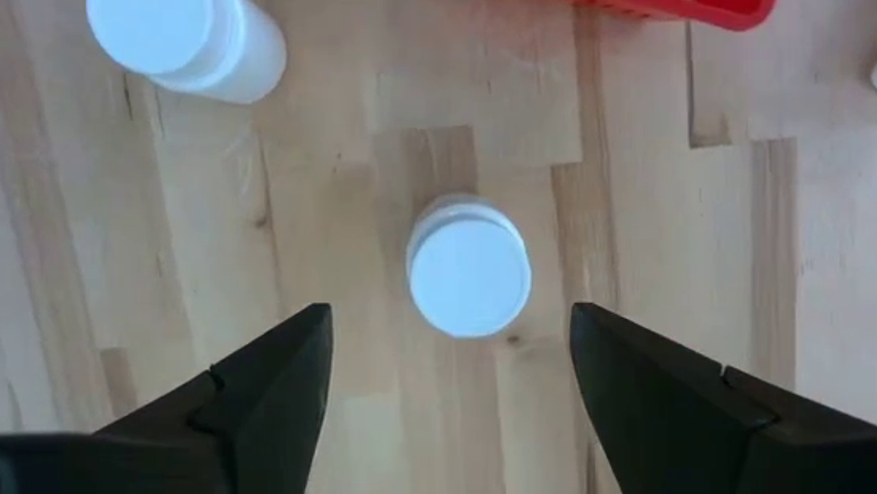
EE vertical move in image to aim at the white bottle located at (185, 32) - up
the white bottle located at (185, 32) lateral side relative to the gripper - left
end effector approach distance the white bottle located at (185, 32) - 2.3in
